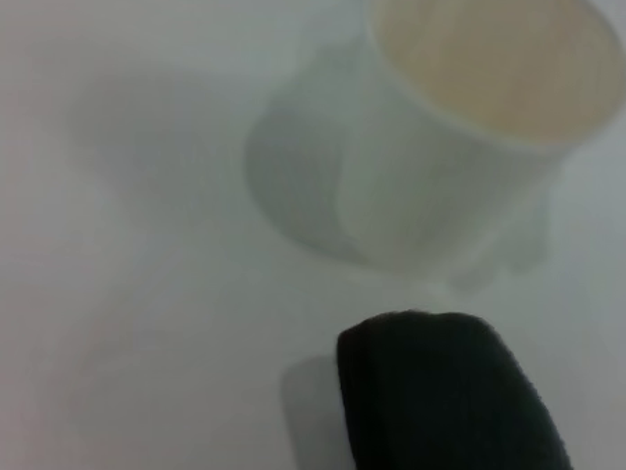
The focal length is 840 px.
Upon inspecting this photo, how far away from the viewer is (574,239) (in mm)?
284

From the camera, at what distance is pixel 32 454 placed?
0.212 metres

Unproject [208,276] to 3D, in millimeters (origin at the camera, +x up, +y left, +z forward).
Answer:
(-12, 30, 248)

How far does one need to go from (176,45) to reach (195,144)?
0.044m

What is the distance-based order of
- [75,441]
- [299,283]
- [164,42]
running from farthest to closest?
[164,42]
[299,283]
[75,441]

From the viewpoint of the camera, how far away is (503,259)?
0.273 m

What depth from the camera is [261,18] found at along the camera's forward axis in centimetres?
31.2

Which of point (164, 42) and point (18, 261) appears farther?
point (164, 42)

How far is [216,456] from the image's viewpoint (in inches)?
8.67

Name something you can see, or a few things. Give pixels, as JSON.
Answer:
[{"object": "paper cup", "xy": [471, 144]}, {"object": "rag", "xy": [457, 436]}]

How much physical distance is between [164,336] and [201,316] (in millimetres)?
12

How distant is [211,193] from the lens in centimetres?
26.5

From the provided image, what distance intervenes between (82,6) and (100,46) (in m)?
0.020

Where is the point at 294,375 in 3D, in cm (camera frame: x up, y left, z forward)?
(-3.9, 0.5, 23.7)

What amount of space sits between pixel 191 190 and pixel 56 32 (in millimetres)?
77

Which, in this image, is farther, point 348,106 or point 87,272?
point 348,106

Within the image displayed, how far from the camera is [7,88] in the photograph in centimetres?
27.1

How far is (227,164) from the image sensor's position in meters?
0.272
